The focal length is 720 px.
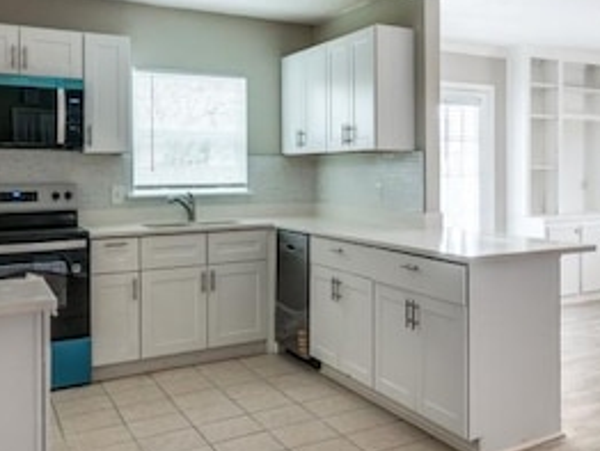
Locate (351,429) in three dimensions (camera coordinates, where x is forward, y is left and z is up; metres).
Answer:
(3.71, -0.28, -1.02)

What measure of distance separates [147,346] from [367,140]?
1.93 metres

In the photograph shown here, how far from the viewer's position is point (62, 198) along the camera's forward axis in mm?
5217

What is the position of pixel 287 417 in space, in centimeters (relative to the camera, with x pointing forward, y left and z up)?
(394, 3, -100)

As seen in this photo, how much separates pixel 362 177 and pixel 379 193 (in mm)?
252

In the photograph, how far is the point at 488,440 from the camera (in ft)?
10.5

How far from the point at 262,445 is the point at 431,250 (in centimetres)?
123

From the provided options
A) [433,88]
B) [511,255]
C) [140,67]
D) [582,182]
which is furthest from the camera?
[582,182]

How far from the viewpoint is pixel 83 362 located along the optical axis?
4.76 m

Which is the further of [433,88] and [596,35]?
[596,35]

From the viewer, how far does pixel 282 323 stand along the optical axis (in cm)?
518

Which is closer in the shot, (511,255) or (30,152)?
(511,255)

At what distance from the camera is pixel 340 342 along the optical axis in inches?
172

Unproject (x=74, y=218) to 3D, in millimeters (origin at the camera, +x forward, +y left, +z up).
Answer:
(5062, 1405, 65)

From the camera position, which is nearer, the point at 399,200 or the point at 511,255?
the point at 511,255

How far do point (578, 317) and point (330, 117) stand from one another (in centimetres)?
291

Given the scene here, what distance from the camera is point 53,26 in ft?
17.0

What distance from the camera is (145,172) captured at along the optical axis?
5.53 meters

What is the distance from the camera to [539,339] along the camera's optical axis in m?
3.32

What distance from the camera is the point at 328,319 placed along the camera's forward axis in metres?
4.50

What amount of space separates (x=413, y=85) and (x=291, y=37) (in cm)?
160

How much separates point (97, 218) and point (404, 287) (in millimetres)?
2598

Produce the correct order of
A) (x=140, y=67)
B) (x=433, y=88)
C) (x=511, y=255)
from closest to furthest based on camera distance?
(x=511, y=255) → (x=433, y=88) → (x=140, y=67)
